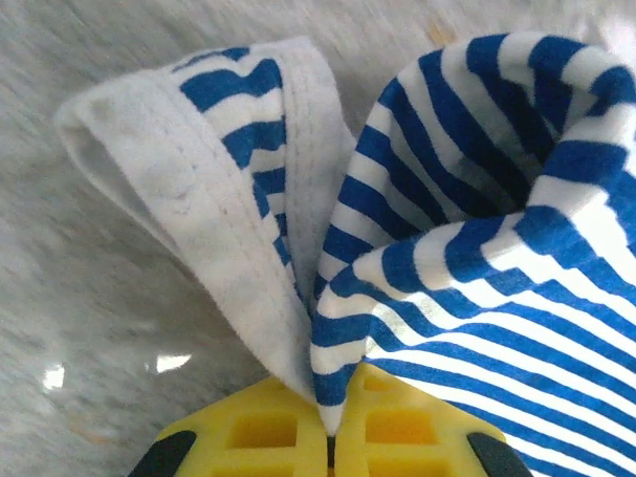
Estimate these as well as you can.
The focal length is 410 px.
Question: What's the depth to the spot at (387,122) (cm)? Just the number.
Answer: 7.3

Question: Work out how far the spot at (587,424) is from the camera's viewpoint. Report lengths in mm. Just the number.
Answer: 128

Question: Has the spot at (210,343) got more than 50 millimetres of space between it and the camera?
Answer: Yes.

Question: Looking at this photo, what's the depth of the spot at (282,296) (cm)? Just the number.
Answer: 7.0

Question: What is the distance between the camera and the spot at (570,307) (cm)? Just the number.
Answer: 11.0

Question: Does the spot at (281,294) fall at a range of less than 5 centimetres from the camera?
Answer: No.

